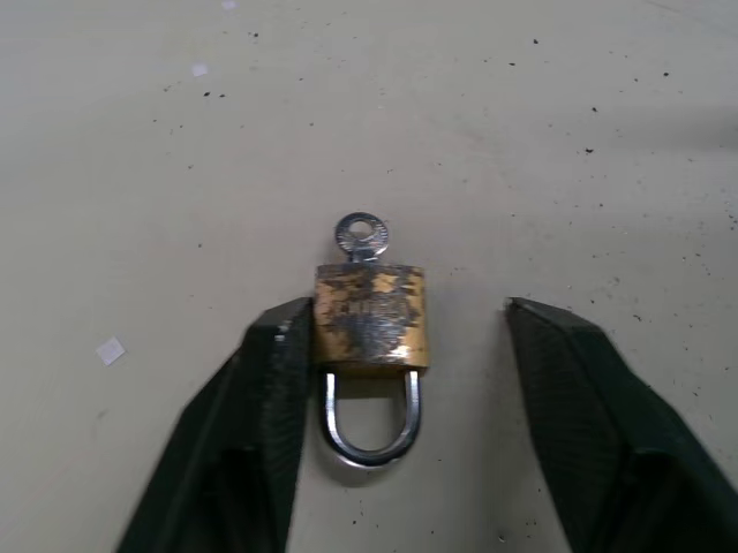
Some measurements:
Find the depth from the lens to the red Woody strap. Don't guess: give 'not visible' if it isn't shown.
not visible
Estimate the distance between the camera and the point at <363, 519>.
86 millimetres
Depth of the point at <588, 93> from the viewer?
130 millimetres
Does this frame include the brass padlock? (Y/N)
Y
